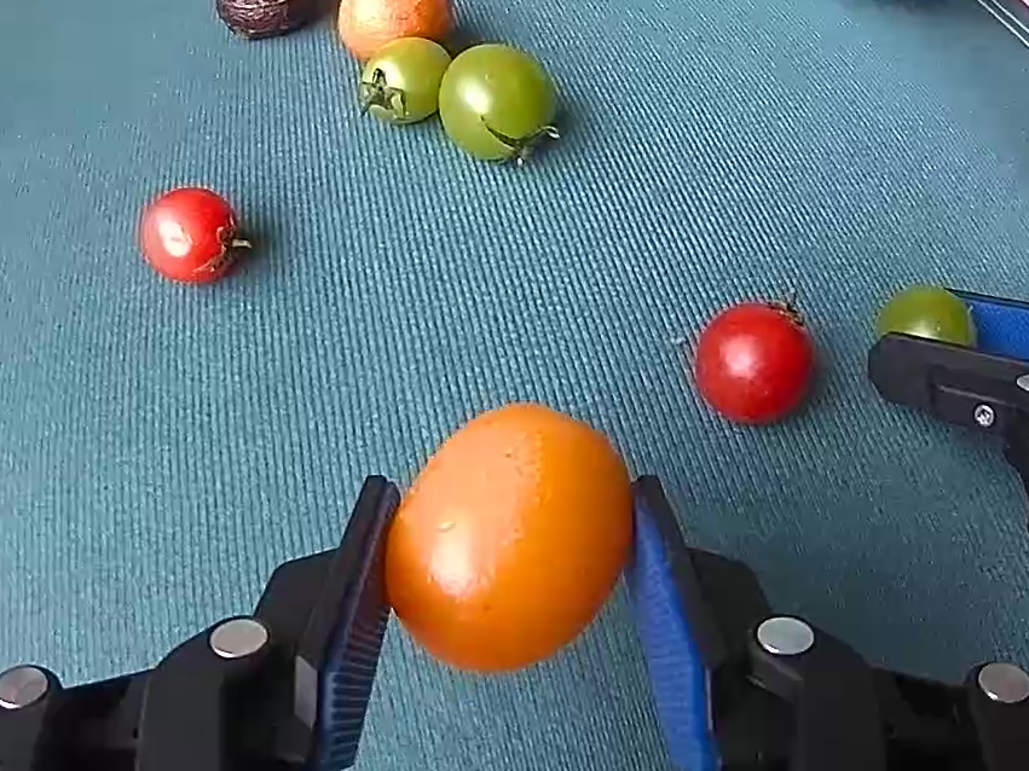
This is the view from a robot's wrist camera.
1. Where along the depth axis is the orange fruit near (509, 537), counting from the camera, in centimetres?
9.7
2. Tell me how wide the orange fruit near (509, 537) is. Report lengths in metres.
0.041
